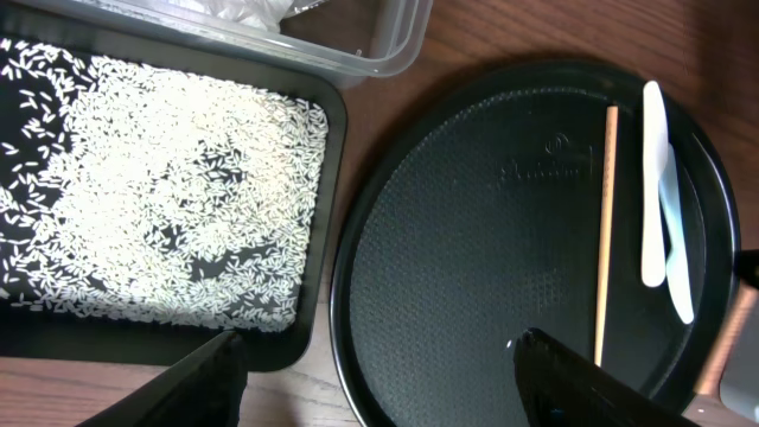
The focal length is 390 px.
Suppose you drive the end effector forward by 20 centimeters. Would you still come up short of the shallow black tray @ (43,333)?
Nope

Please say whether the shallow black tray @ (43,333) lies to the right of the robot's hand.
Nope

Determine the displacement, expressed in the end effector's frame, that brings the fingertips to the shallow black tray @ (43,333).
21.1 centimeters to the left; 9.9 centimeters down; 10.9 centimeters forward

